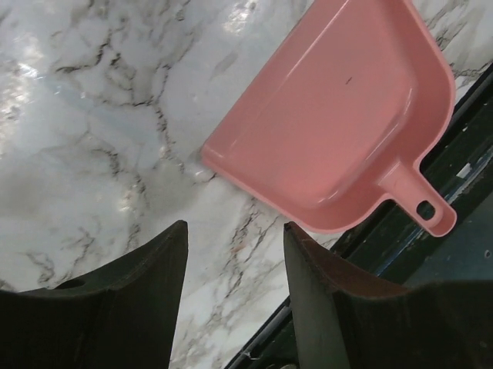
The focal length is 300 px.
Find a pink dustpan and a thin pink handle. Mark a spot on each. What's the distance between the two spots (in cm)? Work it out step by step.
Pink dustpan: pixel (327, 136), depth ≈ 21.2 cm
Thin pink handle: pixel (404, 184), depth ≈ 22.6 cm
Difference in the image plane ≈ 7.1 cm
Depth difference = 22.6 − 21.2 = 1.4 cm
Total distance = √(difference in the image plane² + depth difference²) = √(7.1² + 1.4²) = 7.2 cm
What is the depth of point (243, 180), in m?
0.203
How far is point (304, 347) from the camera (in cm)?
9.2
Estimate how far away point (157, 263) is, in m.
0.097
